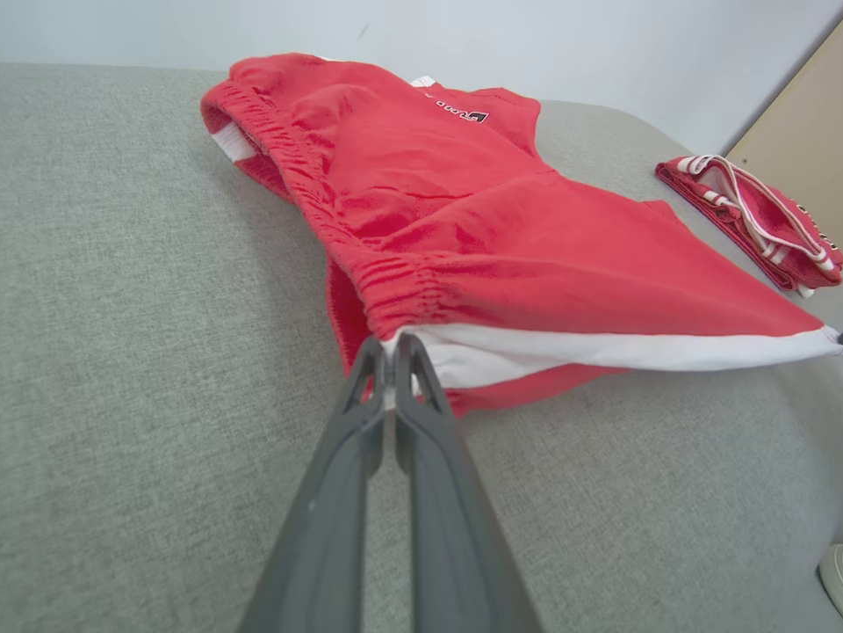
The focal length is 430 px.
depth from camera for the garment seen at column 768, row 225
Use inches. Depth: 13.9 in.
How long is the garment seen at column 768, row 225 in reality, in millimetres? Looks like 150 mm.
